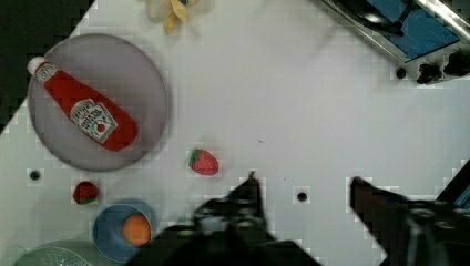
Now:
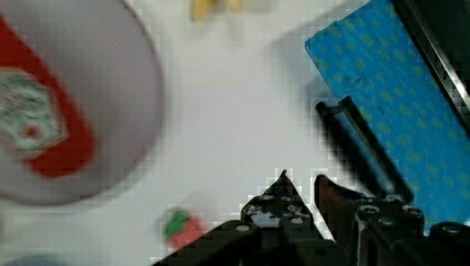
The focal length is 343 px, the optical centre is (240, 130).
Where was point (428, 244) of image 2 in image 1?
on the gripper
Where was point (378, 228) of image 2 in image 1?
on the gripper
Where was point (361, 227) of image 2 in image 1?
on the gripper
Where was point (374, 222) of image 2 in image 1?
on the gripper
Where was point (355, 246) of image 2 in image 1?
on the gripper
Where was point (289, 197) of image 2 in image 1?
on the gripper
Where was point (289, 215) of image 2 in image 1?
on the gripper
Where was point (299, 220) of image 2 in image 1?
on the gripper
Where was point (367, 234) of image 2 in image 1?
on the gripper
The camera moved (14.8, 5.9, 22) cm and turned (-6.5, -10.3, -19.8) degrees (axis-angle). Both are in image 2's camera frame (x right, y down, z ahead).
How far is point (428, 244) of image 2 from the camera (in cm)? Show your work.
Same point in image 1: it moves with the camera, so can't triangulate
Estimated depth ≈ 9.1 cm
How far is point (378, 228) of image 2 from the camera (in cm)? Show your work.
Same point in image 1: it moves with the camera, so can't triangulate
Estimated depth ≈ 11.1 cm
